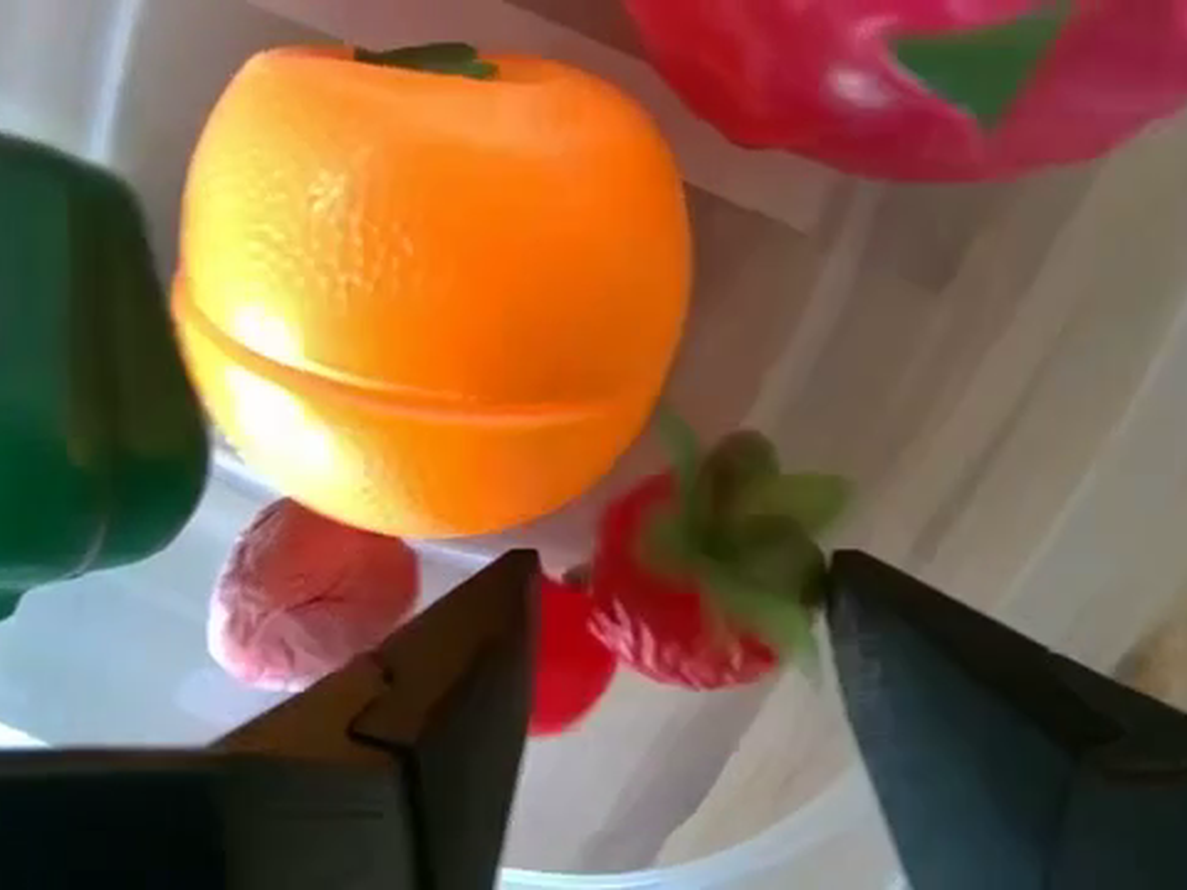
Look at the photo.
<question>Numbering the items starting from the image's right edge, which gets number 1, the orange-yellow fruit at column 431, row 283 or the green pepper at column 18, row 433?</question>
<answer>The orange-yellow fruit</answer>
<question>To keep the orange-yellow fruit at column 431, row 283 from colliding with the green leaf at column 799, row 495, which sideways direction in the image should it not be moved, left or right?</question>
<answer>Right</answer>
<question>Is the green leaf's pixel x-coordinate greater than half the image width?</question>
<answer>Yes</answer>
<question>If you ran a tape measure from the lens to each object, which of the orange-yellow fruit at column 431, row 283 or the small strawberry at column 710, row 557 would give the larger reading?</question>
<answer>The small strawberry</answer>
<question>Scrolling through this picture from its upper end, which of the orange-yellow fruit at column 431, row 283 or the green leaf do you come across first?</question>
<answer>The orange-yellow fruit</answer>
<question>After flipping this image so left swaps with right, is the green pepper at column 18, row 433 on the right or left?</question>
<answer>Right</answer>
